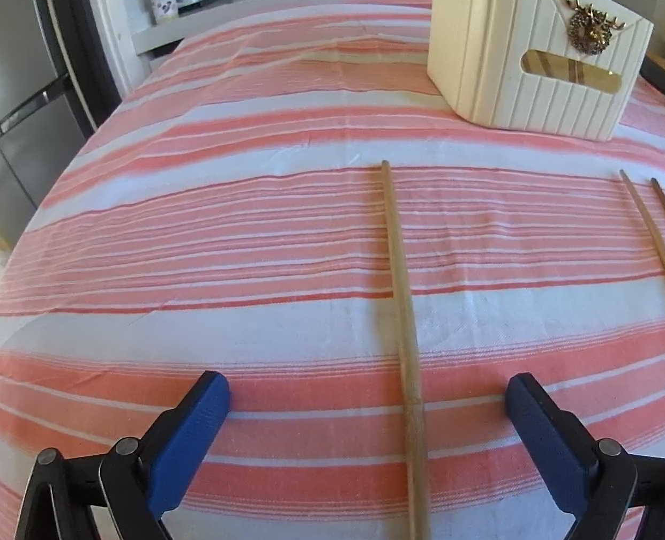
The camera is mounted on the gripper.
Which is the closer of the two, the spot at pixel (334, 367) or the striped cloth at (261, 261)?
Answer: The spot at pixel (334, 367) is closer to the camera.
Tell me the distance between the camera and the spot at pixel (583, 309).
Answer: 11.3 cm or so.
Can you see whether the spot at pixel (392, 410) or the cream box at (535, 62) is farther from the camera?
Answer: Looks like the cream box at (535, 62).
